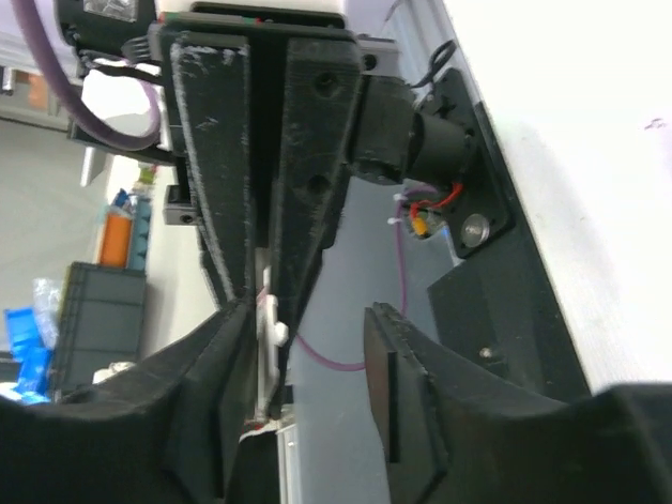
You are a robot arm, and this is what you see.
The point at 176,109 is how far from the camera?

I'd estimate 154 millimeters.

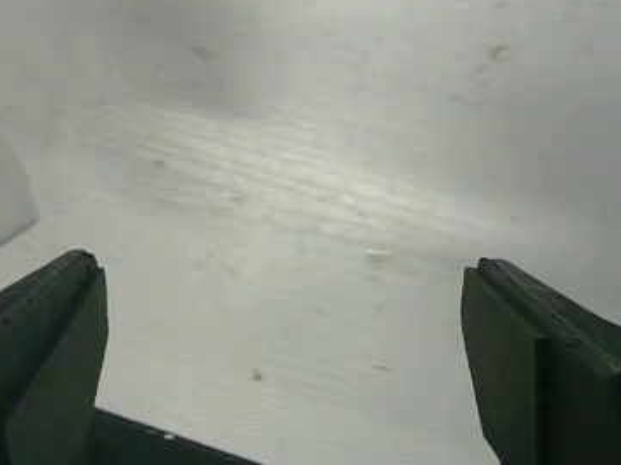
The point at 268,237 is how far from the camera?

I'd estimate 280 millimeters.

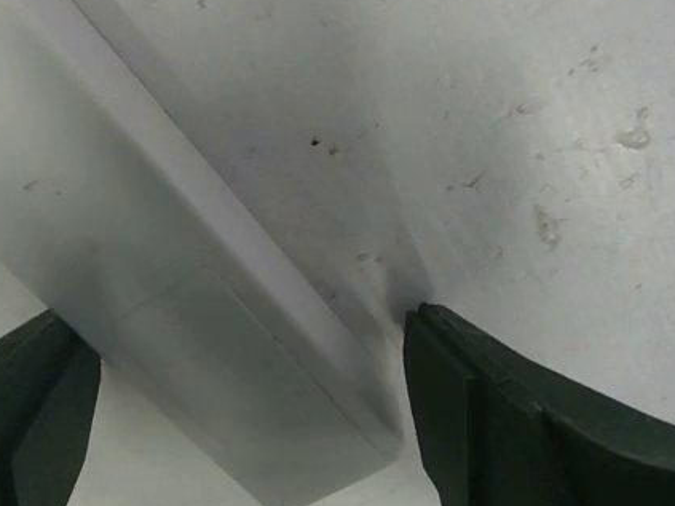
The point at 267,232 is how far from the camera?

I'd estimate 139 millimeters.

